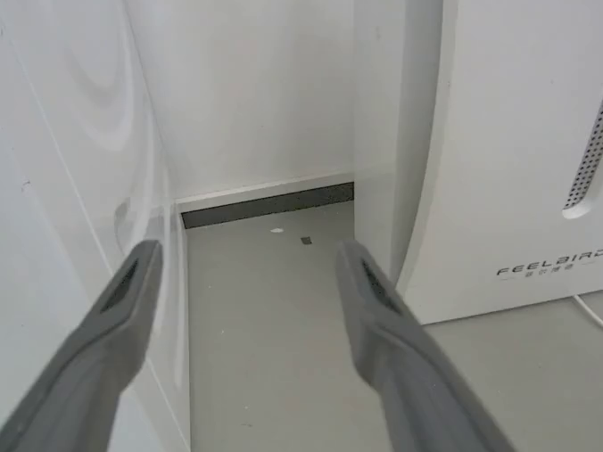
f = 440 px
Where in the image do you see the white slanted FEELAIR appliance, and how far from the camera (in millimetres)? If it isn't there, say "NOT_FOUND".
<527, 91>, 430 mm
